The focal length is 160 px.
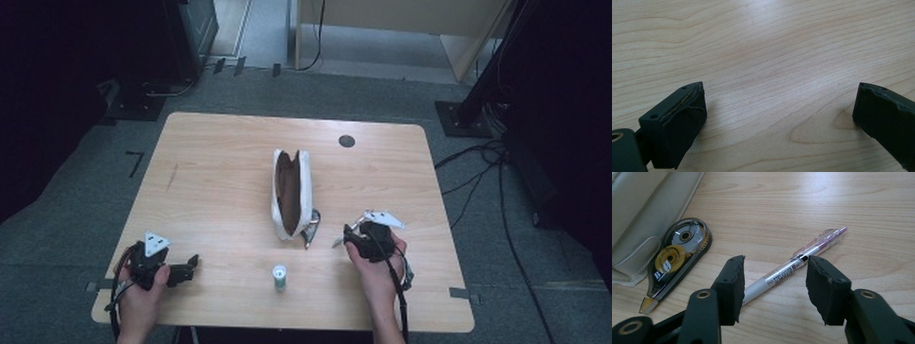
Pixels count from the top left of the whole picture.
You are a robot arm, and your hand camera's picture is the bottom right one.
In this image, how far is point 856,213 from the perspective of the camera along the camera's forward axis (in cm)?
16.9

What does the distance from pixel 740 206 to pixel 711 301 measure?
0.509 ft

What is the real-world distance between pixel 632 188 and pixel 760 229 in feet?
0.37

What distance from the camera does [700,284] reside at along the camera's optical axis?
14.9 cm

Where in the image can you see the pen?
[798, 261]

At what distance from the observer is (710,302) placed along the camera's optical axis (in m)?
0.06

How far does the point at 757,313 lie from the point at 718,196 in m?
0.16

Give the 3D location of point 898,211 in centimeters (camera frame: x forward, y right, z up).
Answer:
(16.4, 14.4, 4.9)

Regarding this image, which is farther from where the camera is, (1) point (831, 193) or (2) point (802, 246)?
(1) point (831, 193)

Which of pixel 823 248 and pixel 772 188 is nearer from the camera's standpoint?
pixel 823 248

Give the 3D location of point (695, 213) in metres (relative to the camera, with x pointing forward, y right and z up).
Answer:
(0.198, -0.085, 0.057)

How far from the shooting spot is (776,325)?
124 mm

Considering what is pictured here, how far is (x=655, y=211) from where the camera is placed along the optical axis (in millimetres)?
151

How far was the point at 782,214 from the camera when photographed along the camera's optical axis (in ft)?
0.59

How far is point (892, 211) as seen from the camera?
0.541ft

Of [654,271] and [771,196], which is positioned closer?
[654,271]

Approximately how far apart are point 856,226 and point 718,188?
0.18 metres

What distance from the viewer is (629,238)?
0.13 metres
